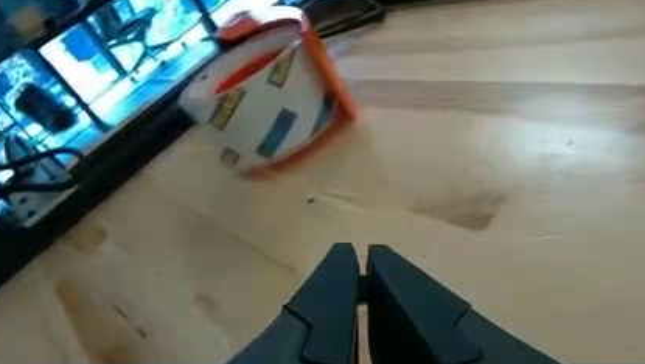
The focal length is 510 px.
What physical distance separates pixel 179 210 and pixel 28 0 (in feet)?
10.809

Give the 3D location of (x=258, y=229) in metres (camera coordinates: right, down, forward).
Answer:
(-0.033, 0.025, 0.261)

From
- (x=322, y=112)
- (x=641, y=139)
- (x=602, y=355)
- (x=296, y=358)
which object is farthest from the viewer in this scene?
(x=322, y=112)

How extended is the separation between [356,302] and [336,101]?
235mm

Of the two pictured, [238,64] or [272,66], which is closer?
[272,66]

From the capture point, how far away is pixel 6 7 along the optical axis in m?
2.930

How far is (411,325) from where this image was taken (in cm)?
6.9

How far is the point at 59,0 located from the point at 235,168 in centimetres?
331.1

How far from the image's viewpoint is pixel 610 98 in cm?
20.8

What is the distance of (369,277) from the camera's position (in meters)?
0.090

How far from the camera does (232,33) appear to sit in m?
0.358

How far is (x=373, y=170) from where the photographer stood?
252mm

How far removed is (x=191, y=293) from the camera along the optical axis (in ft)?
0.810

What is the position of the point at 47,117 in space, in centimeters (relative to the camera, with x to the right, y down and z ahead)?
(-173.4, -40.5, 317.3)

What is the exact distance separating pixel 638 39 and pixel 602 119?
0.060m

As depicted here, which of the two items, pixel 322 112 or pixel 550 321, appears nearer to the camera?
pixel 550 321

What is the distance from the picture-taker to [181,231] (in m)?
0.301

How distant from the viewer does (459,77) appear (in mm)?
282

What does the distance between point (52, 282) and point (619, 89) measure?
1.127 ft

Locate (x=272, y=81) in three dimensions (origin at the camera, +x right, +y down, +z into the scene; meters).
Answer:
(-0.027, -0.055, 0.279)

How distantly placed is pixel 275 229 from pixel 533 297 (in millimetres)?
133

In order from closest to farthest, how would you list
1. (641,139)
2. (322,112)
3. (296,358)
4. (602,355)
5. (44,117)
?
(296,358), (602,355), (641,139), (322,112), (44,117)

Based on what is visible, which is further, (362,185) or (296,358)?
(362,185)
